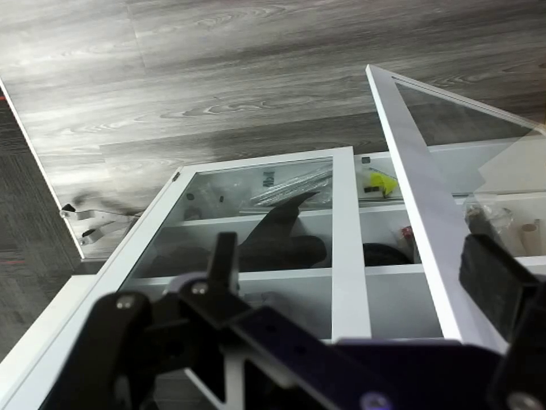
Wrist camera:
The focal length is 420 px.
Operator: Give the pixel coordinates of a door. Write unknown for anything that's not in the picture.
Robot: (421, 171)
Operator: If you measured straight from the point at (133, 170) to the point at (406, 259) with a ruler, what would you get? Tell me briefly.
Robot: Around 1.10 metres, point to point.
